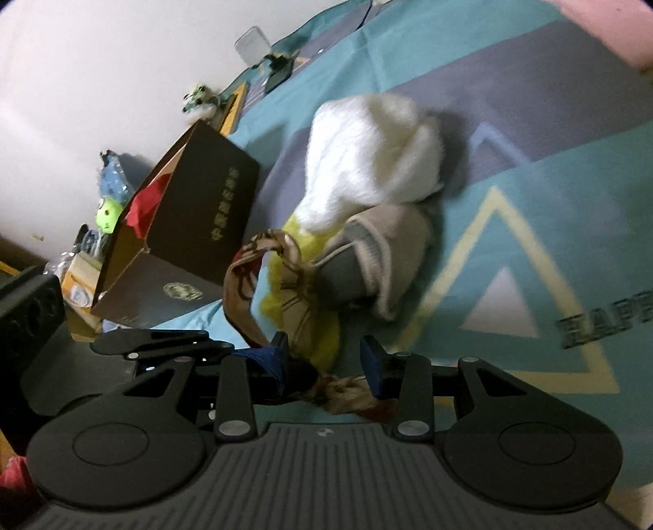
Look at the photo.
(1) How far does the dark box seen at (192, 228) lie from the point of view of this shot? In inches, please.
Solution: approx. 10.8 inches
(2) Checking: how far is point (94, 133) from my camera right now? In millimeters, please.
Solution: approx. 689 millimeters
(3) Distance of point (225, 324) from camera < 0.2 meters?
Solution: no
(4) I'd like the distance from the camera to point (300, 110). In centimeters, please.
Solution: approx. 37.4 centimeters
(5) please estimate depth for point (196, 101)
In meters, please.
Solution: approx. 0.626 meters
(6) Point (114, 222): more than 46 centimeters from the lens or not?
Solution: yes
